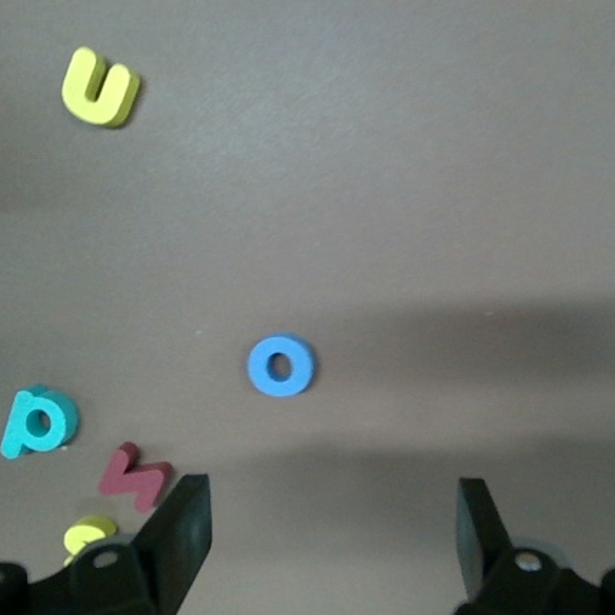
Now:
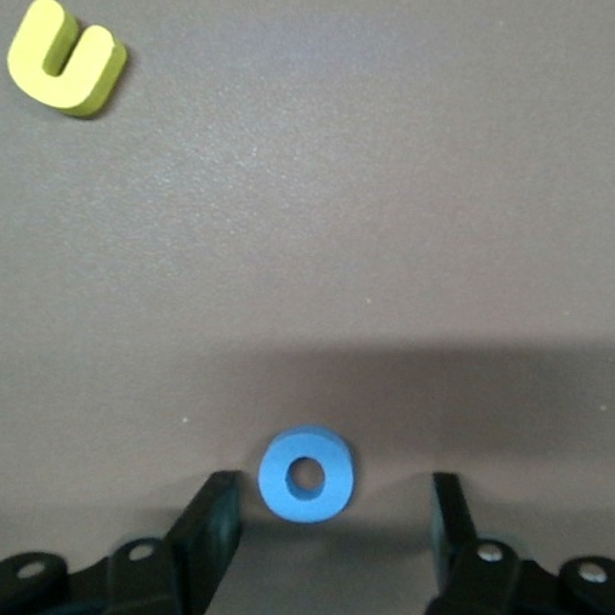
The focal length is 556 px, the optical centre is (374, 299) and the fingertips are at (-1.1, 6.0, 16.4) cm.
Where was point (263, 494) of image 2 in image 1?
[250, 377]
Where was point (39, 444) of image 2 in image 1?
[105, 352]
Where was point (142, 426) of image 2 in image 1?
[170, 338]
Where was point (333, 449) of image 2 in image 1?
[297, 347]
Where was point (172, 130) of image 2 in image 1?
[175, 132]
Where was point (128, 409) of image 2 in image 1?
[160, 327]
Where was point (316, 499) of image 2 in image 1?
[287, 381]
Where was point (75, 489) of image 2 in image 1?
[131, 381]
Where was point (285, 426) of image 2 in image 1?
[266, 333]
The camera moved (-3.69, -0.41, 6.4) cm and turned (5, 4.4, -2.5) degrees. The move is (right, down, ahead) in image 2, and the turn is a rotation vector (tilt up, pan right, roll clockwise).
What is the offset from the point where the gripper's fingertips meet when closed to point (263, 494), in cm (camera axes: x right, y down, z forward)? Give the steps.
Same point in image 1: (250, 377)
Lens distortion: small
Without the rotation = (250, 377) rotated by (-5, -4.4, 2.5) degrees = (197, 423)
Shift in y = 423 - 494 = -71 px
Pixels from centre = 423 - 299 = 124 px
Depth = (focal length · move down - pixels from centre · move ahead) / shift = (556 · (-0.41) - 124 · 6.4) / (-71) = (-227.96 - 793.6) / (-71) = -1021.56 / (-71) = 14.4 cm
Right of the camera = (x - centre x) · depth / focal length = (263 - 374) · 14.4 / 556 = -2.9 cm
Down from the camera = (y - centre y) · depth / focal length = (494 - 299) · 14.4 / 556 = 5.1 cm
Offset = (right, down, depth) - fingertips = (-2.9, 5.1, 14.4) - (-1.1, 6.0, 16.4) = (-1.8, -0.9, -2.0) cm
Is that point where the fingertips would close? maybe
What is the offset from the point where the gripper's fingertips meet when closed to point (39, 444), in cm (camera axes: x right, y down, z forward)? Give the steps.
Same point in image 1: (105, 352)
Lens distortion: small
Without the rotation = (105, 352) rotated by (-5, -4.4, 2.5) degrees = (43, 391)
Shift in y = 391 - 444 = -53 px
Pixels from centre = 391 - 299 = 92 px
Depth = (focal length · move down - pixels from centre · move ahead) / shift = (556 · (-0.41) - 92 · 6.4) / (-53) = (-227.96 - 588.8) / (-53) = -816.76 / (-53) = 15.4 cm
Right of the camera = (x - centre x) · depth / focal length = (39 - 374) · 15.4 / 556 = -9.3 cm
Down from the camera = (y - centre y) · depth / focal length = (444 - 299) · 15.4 / 556 = 4.0 cm
Offset = (right, down, depth) - fingertips = (-9.3, 4.0, 15.4) - (-1.1, 6.0, 16.4) = (-8.2, -2.0, -1.0) cm
Is that point where the fingertips would close? no
